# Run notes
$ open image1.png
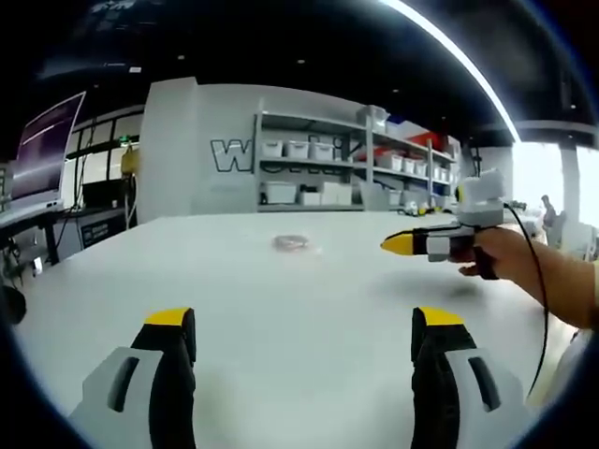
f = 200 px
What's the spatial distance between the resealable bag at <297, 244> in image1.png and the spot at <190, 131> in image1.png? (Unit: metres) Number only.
2.66
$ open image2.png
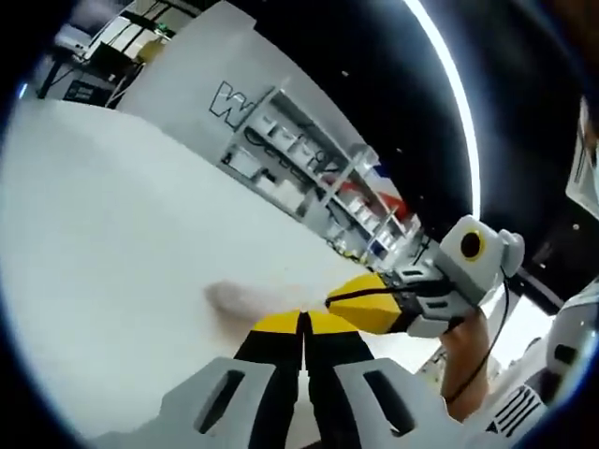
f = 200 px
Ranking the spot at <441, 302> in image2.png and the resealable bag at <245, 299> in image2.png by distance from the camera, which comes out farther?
resealable bag at <245, 299> in image2.png
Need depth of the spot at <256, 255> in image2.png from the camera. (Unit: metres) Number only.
0.33
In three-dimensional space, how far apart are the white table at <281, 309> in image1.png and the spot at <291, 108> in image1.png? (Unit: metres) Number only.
3.17
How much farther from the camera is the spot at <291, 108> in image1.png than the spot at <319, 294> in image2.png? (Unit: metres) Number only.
2.37
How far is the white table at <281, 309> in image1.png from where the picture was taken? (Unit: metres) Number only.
0.20
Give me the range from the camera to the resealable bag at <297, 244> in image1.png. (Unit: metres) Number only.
0.43
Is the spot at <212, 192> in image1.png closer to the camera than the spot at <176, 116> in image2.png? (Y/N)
Y
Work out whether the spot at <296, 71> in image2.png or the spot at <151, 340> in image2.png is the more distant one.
spot at <296, 71> in image2.png
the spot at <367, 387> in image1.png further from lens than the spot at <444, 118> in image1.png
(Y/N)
N
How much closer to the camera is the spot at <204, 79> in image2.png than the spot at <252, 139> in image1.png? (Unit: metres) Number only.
0.75
